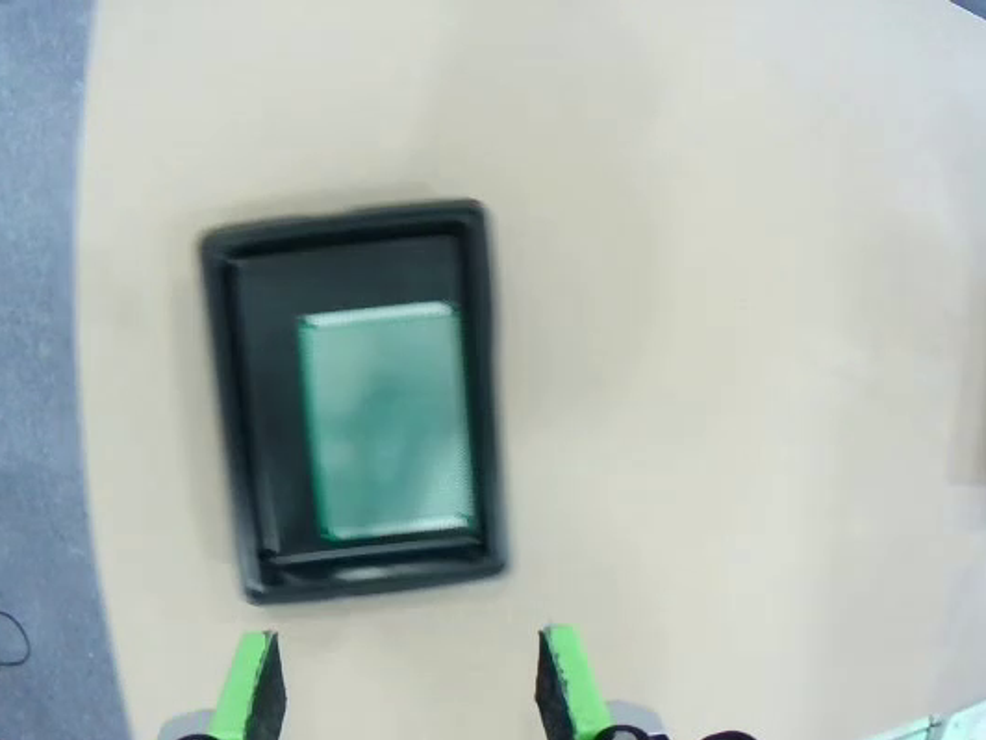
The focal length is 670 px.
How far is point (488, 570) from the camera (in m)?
0.336
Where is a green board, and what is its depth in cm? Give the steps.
Position in the image: (382, 370)
Endpoints: (377, 308), (400, 534)
Apparent size = √((400 − 377)² + (534 − 308)²) = 227 px
True size ≈ 11.9 cm
Depth = focal length × true size / apparent size = 670 × 11.9 / 227 = 35.1 cm
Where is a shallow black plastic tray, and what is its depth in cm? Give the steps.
Position in the image: (419, 251)
Endpoints: (340, 216), (382, 590)
Apparent size = √((382 − 340)² + (590 − 216)²) = 376 px
True size ≈ 18.6 cm
Depth = focal length × true size / apparent size = 670 × 18.6 / 376 = 33.1 cm
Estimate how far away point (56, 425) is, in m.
1.198
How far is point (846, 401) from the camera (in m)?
0.358
